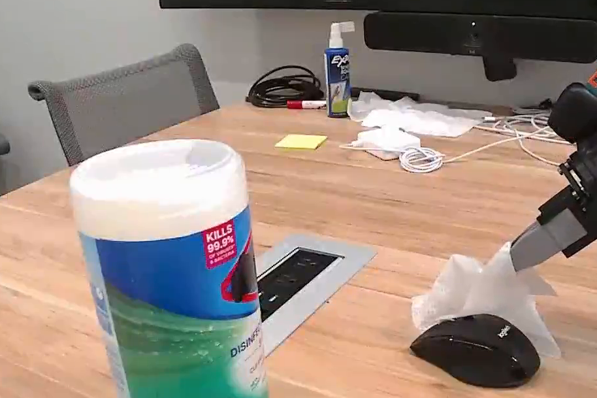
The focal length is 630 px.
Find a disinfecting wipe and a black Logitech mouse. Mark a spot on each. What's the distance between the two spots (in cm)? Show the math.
Disinfecting wipe: at (164, 205), depth ≈ 34.6 cm
Black Logitech mouse: at (477, 349), depth ≈ 51.2 cm
Gap in the image plane ≈ 23.2 cm
Depth gap = 51.2 - 34.6 = 16.6 cm
Total distance = √(gap in the image plane² + depth gap²) = √(23.2² + 16.6²) = 28.5 cm
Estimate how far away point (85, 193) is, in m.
0.352
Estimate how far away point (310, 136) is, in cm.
119.8
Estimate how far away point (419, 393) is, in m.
0.512
